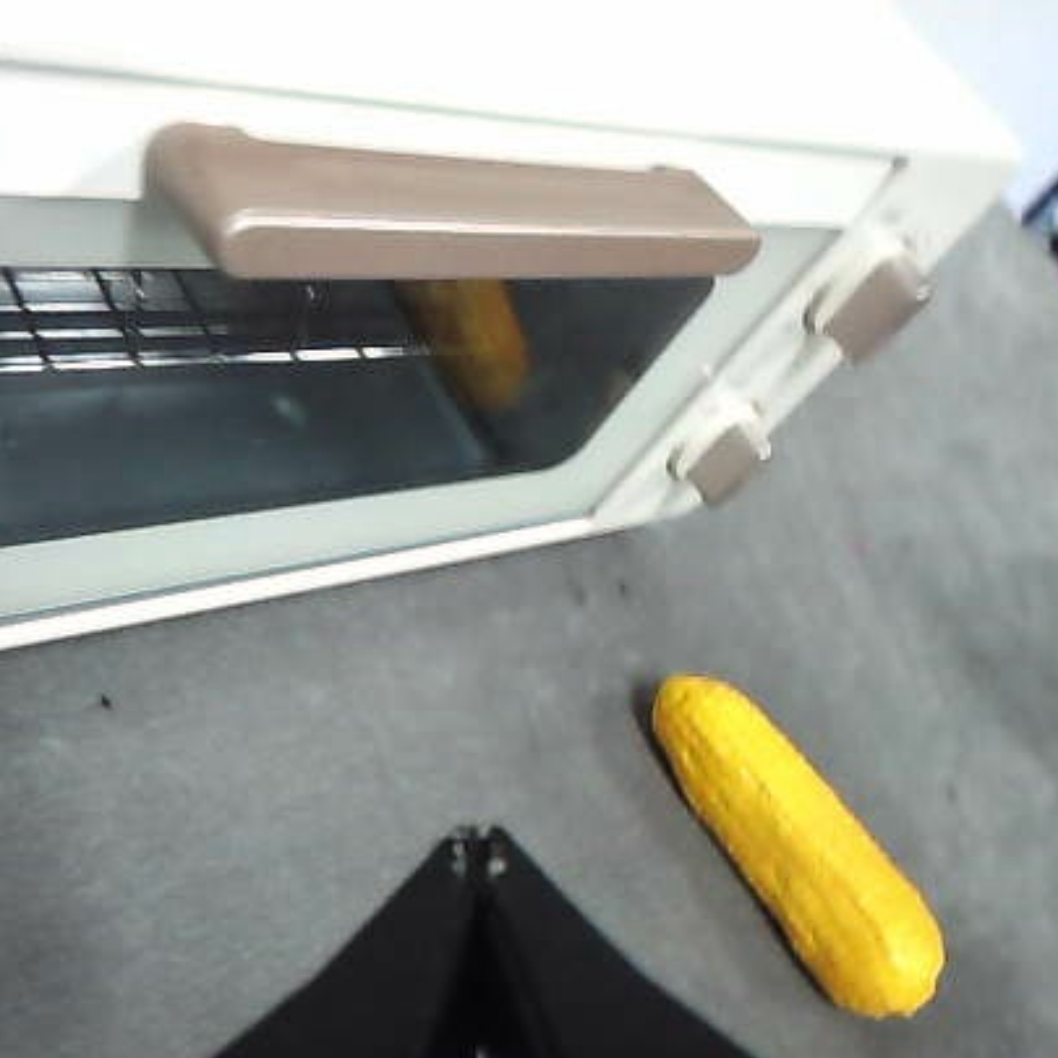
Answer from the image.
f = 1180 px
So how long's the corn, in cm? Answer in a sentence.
It comes to about 13.7 centimetres.
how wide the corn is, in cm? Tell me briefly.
Probably around 4.4 centimetres.
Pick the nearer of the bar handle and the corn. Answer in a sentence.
Pretty sure it's the bar handle.
